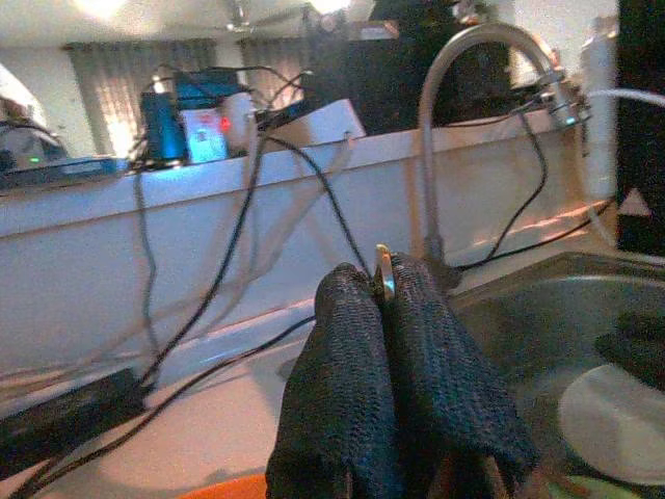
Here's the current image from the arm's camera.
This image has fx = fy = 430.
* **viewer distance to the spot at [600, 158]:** 26 in
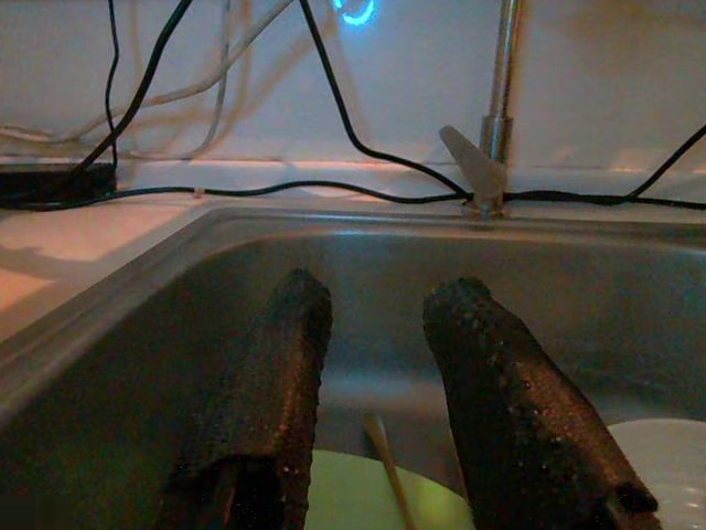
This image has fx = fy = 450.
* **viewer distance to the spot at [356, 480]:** 13 in
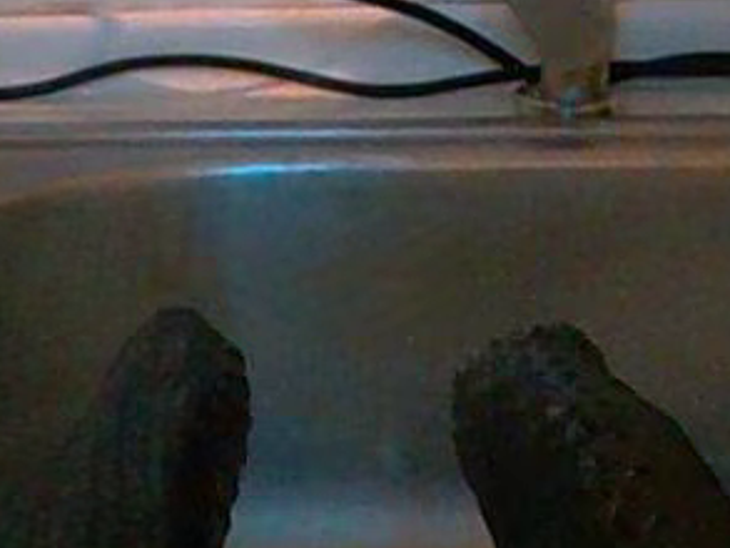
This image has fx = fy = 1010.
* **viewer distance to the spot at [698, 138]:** 15 in
